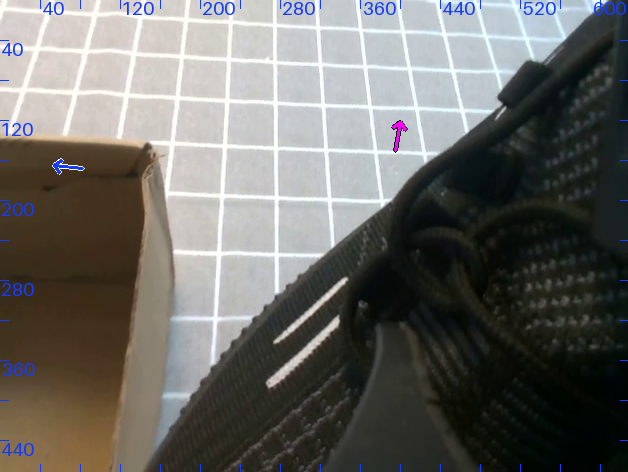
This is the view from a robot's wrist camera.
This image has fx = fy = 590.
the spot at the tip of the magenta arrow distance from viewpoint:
0.479 metres
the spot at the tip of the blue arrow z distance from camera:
0.282 metres
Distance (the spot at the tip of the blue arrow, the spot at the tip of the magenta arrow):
0.282 metres
